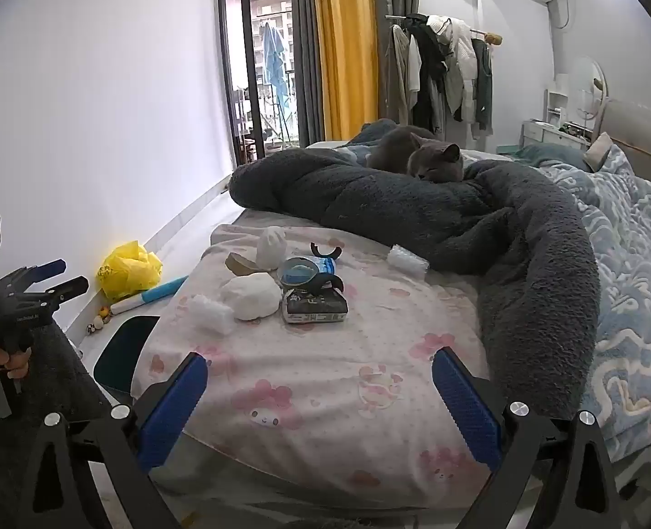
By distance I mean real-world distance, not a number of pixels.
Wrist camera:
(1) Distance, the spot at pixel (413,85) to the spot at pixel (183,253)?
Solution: I get 1.773 m.
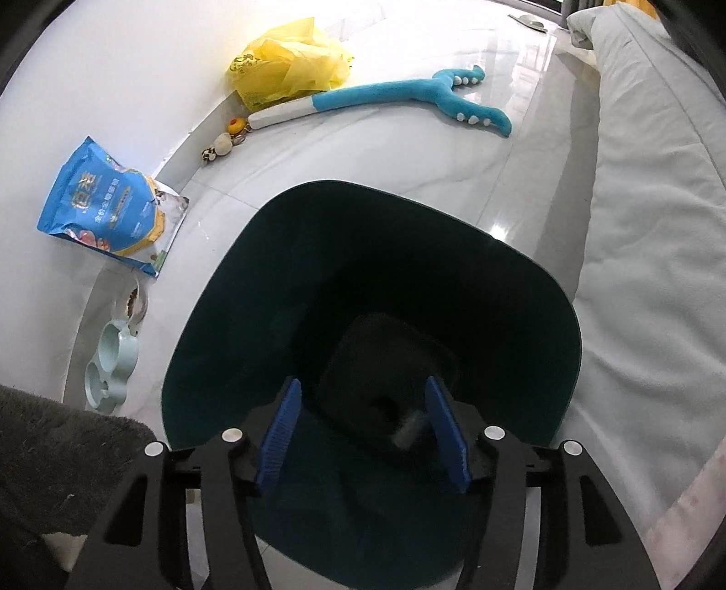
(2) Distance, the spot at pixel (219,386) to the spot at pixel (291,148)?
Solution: I get 0.549 m.
